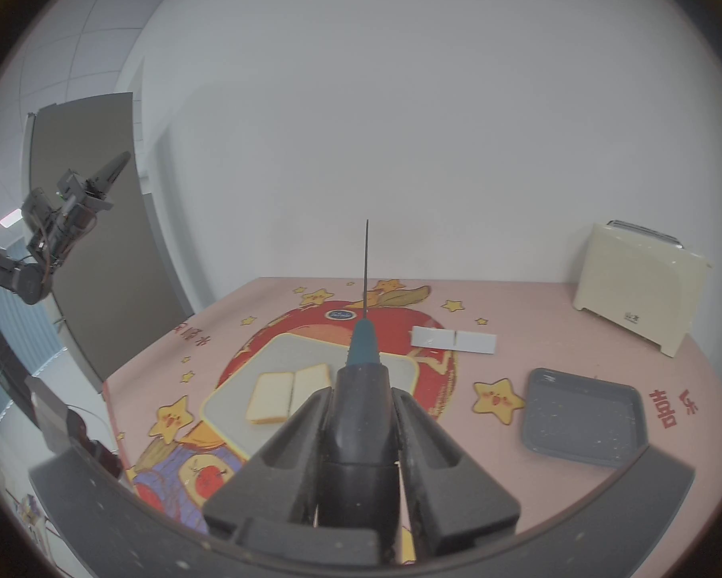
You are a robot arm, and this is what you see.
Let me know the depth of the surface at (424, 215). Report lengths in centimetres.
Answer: 37.8cm
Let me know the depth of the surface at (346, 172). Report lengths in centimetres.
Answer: 36.6cm
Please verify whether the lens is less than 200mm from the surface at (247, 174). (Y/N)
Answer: N
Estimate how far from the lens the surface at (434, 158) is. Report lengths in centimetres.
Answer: 32.5cm
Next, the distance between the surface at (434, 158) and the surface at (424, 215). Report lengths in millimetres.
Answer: 110mm
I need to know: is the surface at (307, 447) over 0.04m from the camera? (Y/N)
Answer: Y
